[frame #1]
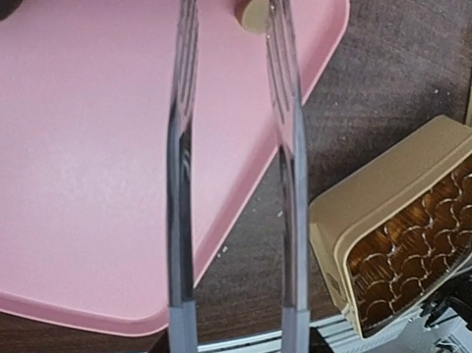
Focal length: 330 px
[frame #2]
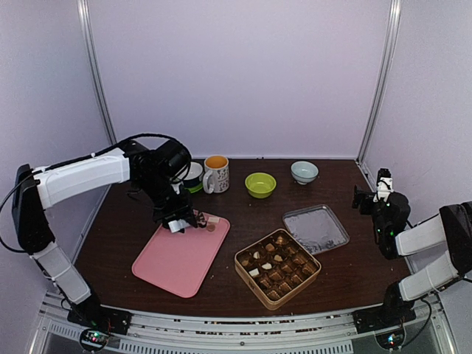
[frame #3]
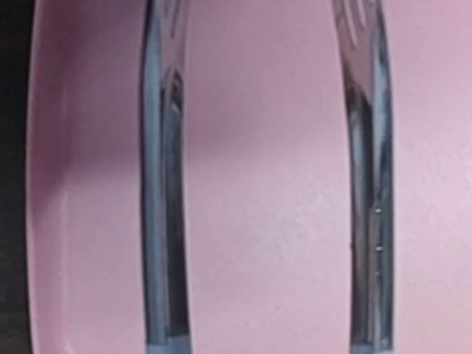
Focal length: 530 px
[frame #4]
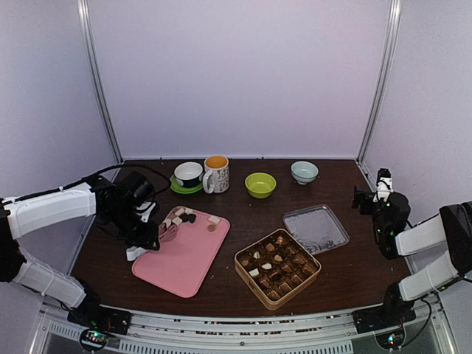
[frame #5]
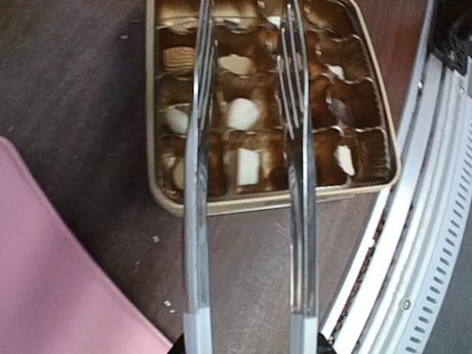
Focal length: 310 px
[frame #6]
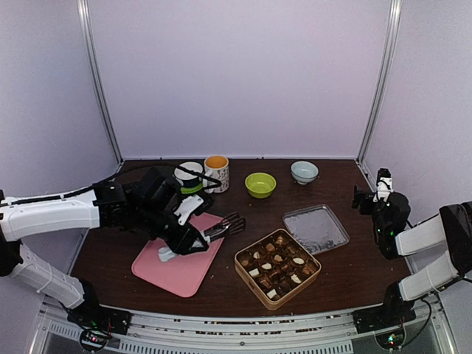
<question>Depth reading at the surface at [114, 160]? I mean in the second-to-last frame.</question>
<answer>0.236 meters from the camera.</answer>
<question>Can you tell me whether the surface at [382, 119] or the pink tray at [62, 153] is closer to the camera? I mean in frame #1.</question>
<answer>Should be the pink tray at [62, 153].</answer>
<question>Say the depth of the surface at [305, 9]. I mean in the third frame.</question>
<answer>Estimated at 0.145 meters.</answer>
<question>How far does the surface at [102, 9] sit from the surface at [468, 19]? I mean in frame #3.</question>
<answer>0.110 meters or so.</answer>
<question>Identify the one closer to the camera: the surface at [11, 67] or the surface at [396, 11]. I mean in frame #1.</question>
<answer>It's the surface at [11, 67].</answer>
